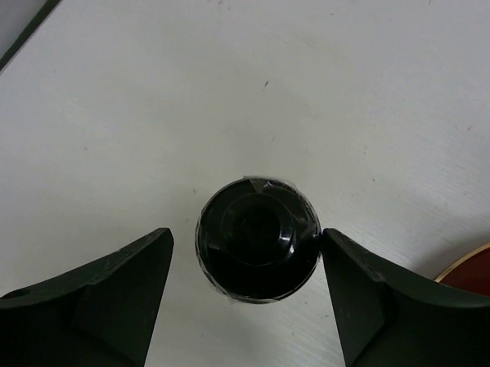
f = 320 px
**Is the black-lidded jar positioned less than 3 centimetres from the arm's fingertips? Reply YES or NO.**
YES

